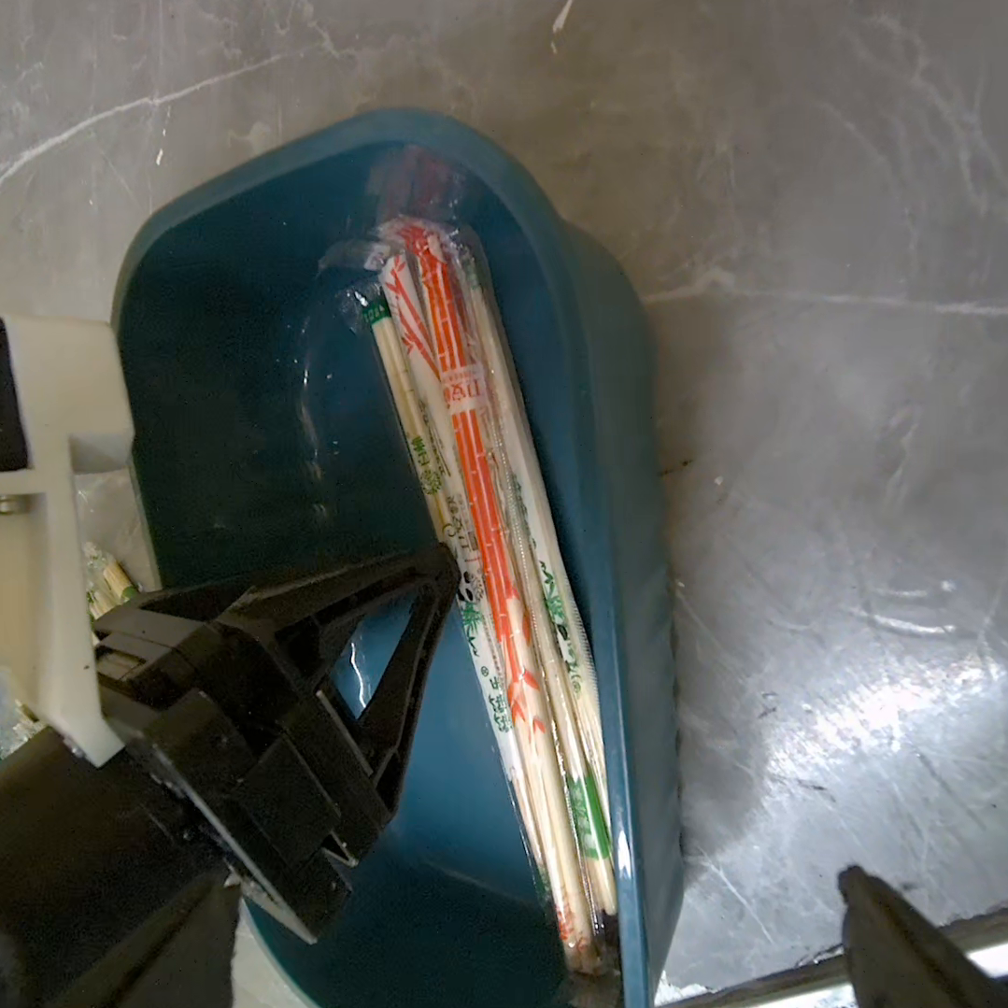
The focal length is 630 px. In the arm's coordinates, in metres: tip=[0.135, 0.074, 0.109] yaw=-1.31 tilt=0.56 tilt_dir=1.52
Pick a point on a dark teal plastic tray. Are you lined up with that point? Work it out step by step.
Dark teal plastic tray: pixel (276, 483)
Where the gripper would land: (710, 637)
Gap right in the image: about -0.149 m
Gap up in the image: about 0.031 m
Image right, in the arm's axes = (cos(yaw), sin(yaw)) = (cos(-1.31), sin(-1.31)) = (0.258, -0.966)
Image up, in the arm's axes = (-sin(yaw), cos(yaw)) = (0.966, 0.258)
Move = gap right * image right + gap up * image up = -0.149 * (0.258, -0.966) + 0.031 * (0.966, 0.258) = (-0.008, 0.152) m
Goal = tip + move = (0.135, 0.074) + (-0.008, 0.152) = (0.127, 0.226) m
Distance to move = sqrt((-0.008)^2 + 0.152^2) = 0.152 m
Lined up (within 0.02 m)? 0.152 >= 0.02, so no
